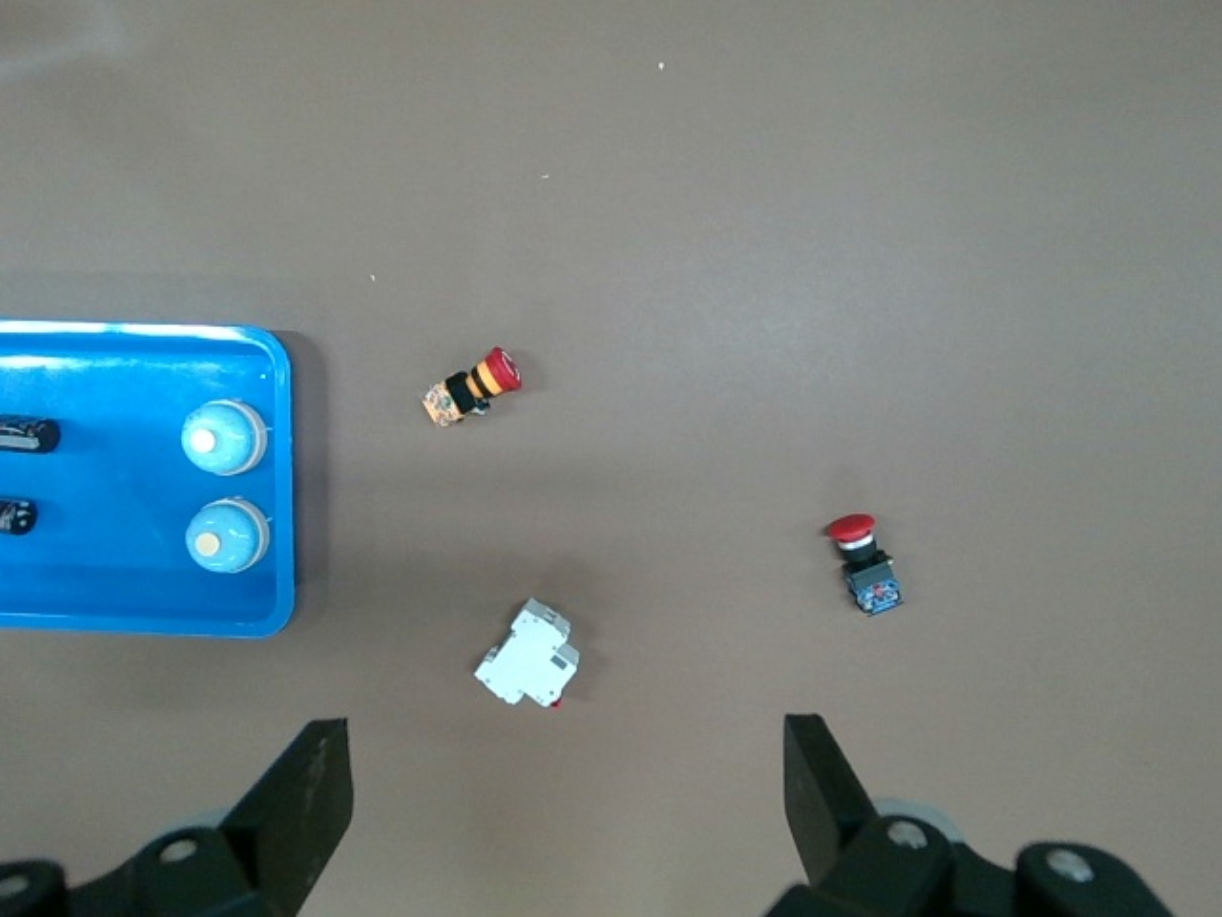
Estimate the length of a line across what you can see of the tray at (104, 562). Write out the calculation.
True span ≈ 26.1 cm
Edges: (147, 325), (147, 633)
Span in pixels = 633 - 325 = 308 px
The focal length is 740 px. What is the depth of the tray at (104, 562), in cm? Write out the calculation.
Distance = focal length * true span / span in pixels = 740 * 26.1 / 308 = 62.7 cm
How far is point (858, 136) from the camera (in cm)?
59.2
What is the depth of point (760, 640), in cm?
64.0
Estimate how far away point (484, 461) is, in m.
0.633
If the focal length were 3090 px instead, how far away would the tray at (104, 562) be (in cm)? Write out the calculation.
Distance = focal length * true span / span in pixels = 3090 * 26.1 / 308 = 261.8 cm
